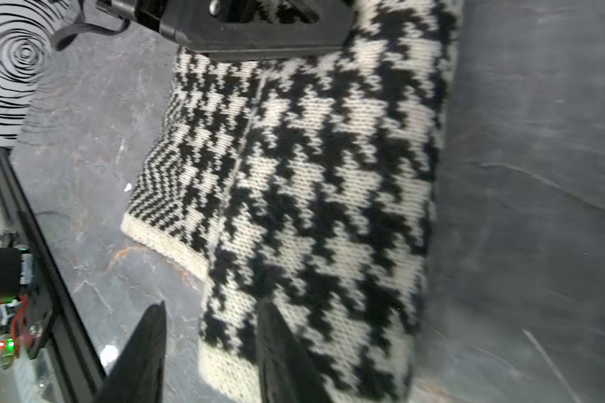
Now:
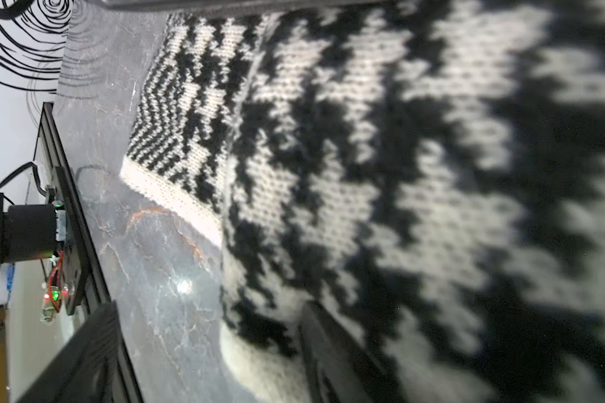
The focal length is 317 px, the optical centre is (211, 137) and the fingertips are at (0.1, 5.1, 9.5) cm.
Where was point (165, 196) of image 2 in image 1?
[165, 246]
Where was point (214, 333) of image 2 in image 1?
[196, 338]
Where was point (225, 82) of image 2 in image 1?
[218, 170]
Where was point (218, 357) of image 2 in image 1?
[198, 357]
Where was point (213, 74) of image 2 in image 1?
[209, 162]
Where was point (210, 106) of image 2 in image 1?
[206, 185]
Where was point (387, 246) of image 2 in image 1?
[320, 264]
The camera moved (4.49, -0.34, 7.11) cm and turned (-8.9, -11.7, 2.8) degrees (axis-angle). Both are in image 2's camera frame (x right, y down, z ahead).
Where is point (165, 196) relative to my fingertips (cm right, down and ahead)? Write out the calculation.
Same point in image 1: (165, 246)
Lens distortion: small
With the camera's turn undone = (165, 246) rotated by (8.9, 11.7, -2.8) degrees = (235, 193)
Disparity in x = 235 − 165 = 70 px
Pixels from centre = 235 − 211 = 24 px
Depth = (focal length × move right − pixels from centre × move ahead) ÷ disparity = (317 × 4.49 − 24 × 7.11) ÷ 70 = (1423.33 − 170.64) ÷ 70 = 1252.69 ÷ 70 = 17.9 cm
Right of the camera ≈ -2.6 cm
Down from the camera ≈ 3.1 cm
From the fingertips = (right, down, depth) − fingertips = (-2.6, 3.1, 17.9) − (0.1, 5.1, 9.5) = (-2.7, -2.0, 8.4) cm
Between the fingers? no
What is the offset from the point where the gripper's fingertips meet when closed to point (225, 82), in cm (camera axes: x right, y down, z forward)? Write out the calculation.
Same point in image 1: (218, 170)
Lens distortion: small
With the camera's turn undone = (218, 170) rotated by (8.9, 11.7, -2.8) degrees = (284, 119)
Disparity in x = 284 − 225 = 59 px
Pixels from centre = 284 − 211 = 73 px
Depth = (focal length × move right − pixels from centre × move ahead) ÷ disparity = (317 × 4.49 − 73 × 7.11) ÷ 59 = (1423.33 − 519.03) ÷ 59 = 904.3 ÷ 59 = 15.3 cm
Right of the camera ≈ 0.7 cm
Down from the camera ≈ -2.5 cm
From the fingertips = (right, down, depth) − fingertips = (0.7, -2.5, 15.3) − (0.1, 5.1, 9.5) = (0.6, -7.6, 5.8) cm
Between the fingers? no
